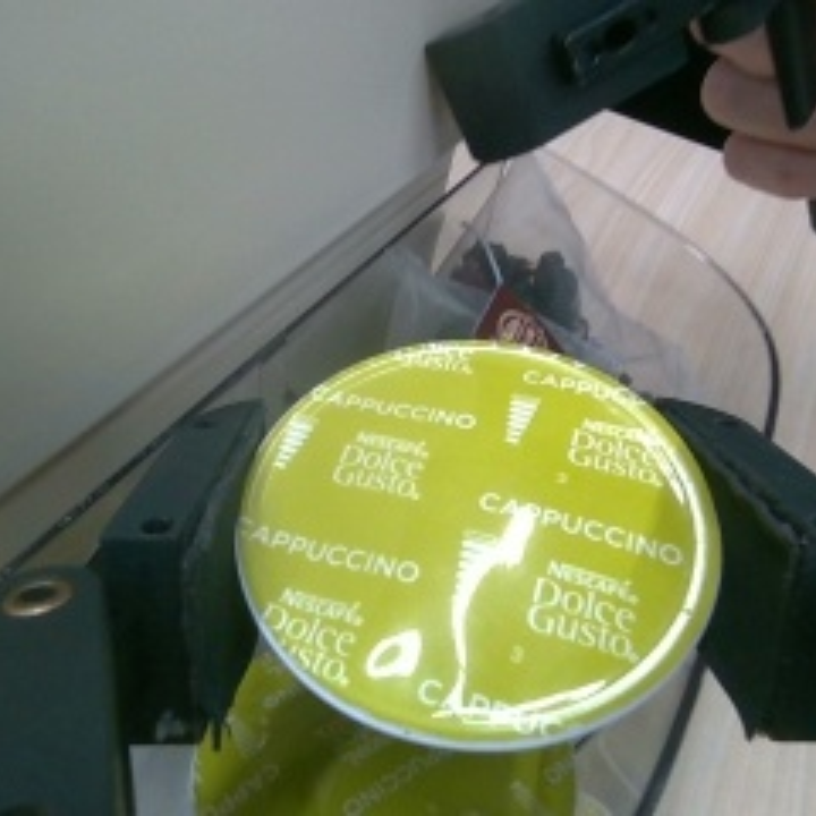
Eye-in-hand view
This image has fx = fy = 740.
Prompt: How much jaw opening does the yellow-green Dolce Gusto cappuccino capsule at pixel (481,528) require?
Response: 51 mm.

